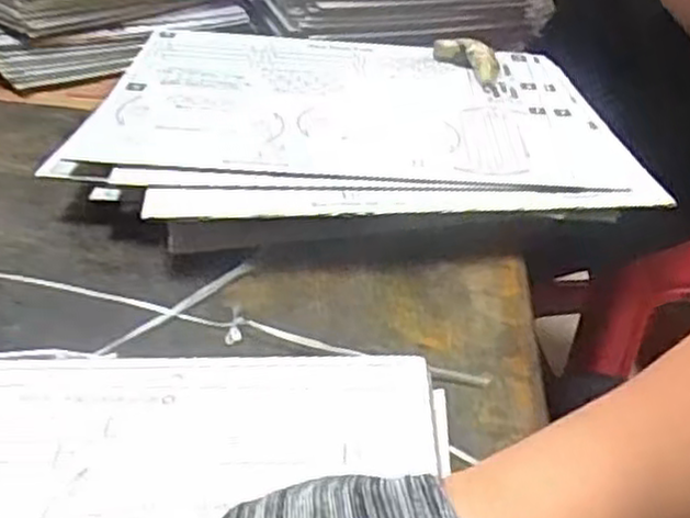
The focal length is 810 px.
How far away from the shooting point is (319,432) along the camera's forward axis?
351 mm

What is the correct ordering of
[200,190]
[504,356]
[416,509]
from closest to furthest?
[416,509] < [504,356] < [200,190]

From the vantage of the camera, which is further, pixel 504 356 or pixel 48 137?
pixel 48 137

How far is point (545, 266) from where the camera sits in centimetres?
100.9

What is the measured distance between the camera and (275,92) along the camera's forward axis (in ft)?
2.366

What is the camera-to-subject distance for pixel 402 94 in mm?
732

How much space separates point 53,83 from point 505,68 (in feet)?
1.461

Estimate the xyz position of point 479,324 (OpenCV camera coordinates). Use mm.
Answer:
(90, 43, 536)

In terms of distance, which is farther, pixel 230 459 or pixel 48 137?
pixel 48 137

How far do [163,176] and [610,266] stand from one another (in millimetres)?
703

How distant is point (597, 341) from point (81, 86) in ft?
2.708

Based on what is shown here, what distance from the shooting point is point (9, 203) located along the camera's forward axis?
651 mm

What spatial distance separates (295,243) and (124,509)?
0.987 ft

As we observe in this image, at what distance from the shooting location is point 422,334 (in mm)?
530

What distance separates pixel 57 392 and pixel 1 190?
0.346 metres

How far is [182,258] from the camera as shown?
22.91 inches

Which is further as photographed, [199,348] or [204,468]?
[199,348]

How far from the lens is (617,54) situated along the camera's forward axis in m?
0.877

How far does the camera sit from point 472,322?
538 mm

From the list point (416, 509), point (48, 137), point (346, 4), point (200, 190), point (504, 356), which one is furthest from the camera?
point (346, 4)

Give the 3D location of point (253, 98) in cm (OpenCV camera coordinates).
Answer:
(-7.7, -14.0, 71.2)

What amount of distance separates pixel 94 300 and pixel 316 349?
15.5 centimetres

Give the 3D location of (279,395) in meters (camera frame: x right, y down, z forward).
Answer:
(-0.028, 0.060, 0.370)
